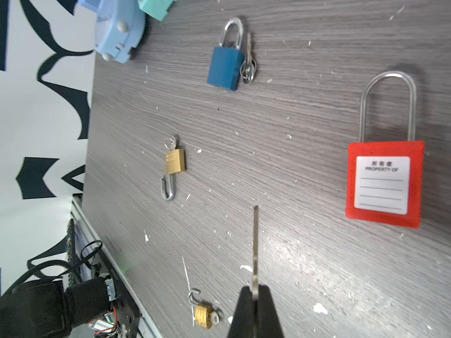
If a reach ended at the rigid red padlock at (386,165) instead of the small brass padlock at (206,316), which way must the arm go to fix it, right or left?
Left

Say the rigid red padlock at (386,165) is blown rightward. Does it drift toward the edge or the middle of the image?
The edge

